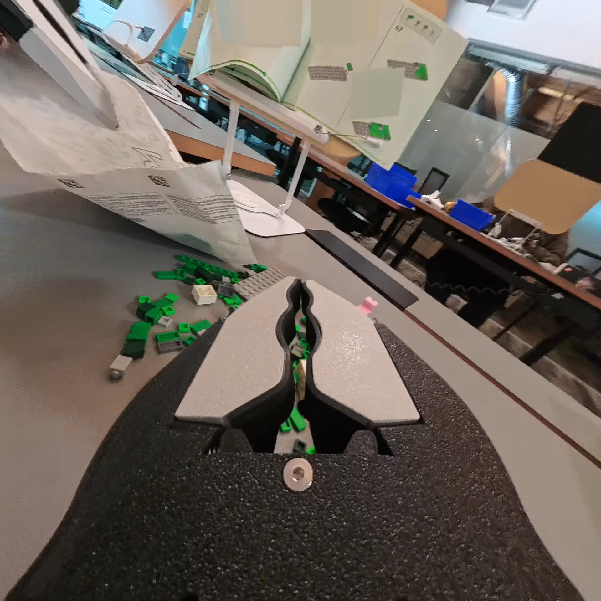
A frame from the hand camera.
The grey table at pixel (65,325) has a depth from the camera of 0.162 m.
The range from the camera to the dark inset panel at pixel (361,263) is 0.513 m.
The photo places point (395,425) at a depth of 0.062 m.
